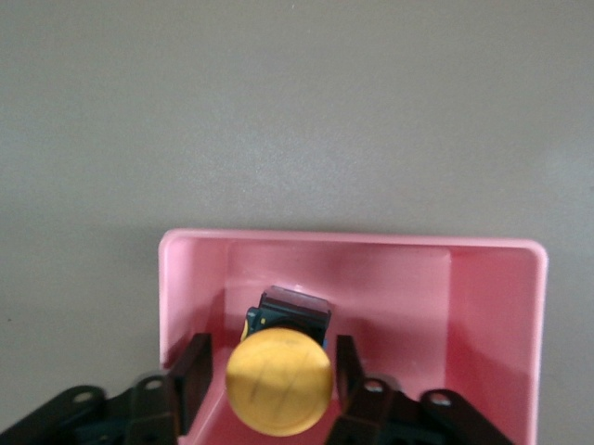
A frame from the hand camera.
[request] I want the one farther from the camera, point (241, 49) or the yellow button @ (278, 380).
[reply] Point (241, 49) is further away.
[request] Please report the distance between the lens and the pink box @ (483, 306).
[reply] The camera is 17.1 cm from the pink box @ (483, 306).
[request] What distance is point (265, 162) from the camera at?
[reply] That's 20.3 cm.
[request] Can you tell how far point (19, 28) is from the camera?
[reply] Roughly 20.4 cm from the viewpoint.
